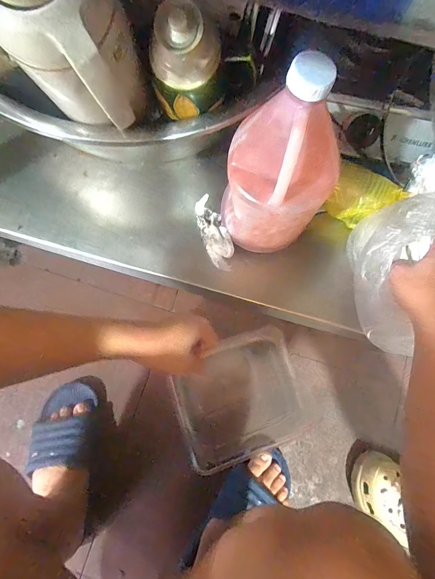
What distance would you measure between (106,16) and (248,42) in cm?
18.9

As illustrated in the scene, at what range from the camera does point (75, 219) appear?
52.6cm

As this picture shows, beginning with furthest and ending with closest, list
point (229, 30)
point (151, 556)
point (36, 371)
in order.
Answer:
point (151, 556) → point (229, 30) → point (36, 371)

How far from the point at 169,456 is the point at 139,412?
0.104 meters

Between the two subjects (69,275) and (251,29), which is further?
(69,275)

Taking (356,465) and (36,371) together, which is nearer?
(36,371)

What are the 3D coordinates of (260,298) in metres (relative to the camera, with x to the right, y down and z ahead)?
(0.082, 0.018, 0.580)

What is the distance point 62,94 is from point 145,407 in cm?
52.4

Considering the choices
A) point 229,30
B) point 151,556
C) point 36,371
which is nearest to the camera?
point 36,371

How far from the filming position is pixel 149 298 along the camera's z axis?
65.8cm

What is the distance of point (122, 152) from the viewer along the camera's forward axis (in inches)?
21.19

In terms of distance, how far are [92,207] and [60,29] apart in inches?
12.48

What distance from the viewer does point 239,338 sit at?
43.0 cm

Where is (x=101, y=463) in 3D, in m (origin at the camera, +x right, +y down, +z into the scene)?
(-0.212, 0.319, 0.555)

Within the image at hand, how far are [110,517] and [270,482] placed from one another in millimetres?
295

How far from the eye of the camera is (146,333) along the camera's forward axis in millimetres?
347

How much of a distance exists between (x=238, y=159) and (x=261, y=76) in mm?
125

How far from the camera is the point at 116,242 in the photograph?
0.518 m

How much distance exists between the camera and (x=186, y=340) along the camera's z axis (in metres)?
0.367

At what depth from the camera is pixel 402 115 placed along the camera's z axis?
0.478 m

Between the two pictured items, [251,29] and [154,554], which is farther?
[154,554]

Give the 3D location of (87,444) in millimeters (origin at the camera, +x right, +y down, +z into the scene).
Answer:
(-236, 282, 551)

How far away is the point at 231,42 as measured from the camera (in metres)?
0.365
